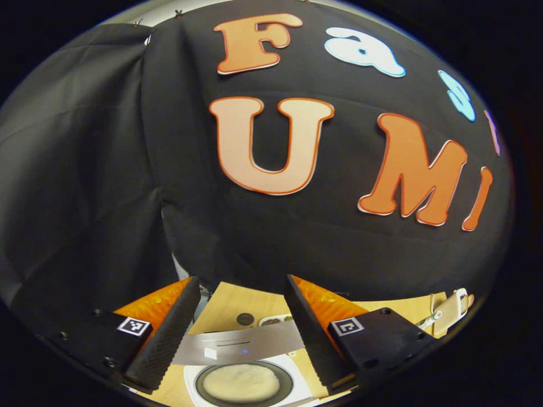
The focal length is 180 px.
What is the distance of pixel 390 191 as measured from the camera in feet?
1.194

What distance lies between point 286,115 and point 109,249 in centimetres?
67.2

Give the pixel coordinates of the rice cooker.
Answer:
(242,380)

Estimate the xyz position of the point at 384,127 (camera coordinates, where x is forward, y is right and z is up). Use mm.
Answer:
(301, 254, 182)

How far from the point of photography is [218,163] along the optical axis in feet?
1.471

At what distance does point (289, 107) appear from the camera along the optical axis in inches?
13.06

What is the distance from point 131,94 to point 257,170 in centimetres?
51.1

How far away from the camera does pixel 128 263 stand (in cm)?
47.2

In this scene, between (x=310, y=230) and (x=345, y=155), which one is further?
(x=310, y=230)

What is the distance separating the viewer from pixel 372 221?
0.412m

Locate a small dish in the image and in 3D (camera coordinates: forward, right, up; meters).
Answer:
(274,320), at (0.441, 0.027, -0.399)

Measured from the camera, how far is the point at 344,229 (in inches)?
17.35

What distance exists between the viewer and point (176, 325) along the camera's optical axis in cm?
7.6

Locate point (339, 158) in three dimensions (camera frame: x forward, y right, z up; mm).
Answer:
(364, 152, 109)

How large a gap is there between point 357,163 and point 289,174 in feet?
0.529

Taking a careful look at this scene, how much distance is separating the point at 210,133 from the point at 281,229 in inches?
13.74

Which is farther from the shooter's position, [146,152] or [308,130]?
[146,152]

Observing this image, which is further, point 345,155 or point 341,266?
point 341,266

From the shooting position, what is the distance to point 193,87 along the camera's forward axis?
350mm
